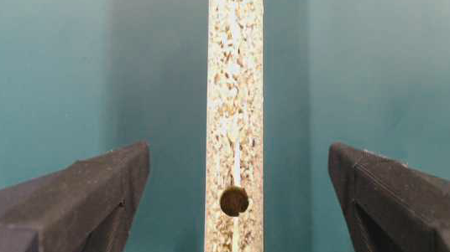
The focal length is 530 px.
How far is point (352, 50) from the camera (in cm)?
20.3
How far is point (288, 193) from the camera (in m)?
0.194
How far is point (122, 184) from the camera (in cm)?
13.9
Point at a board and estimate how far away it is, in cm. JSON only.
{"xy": [235, 62], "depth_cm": 15.1}
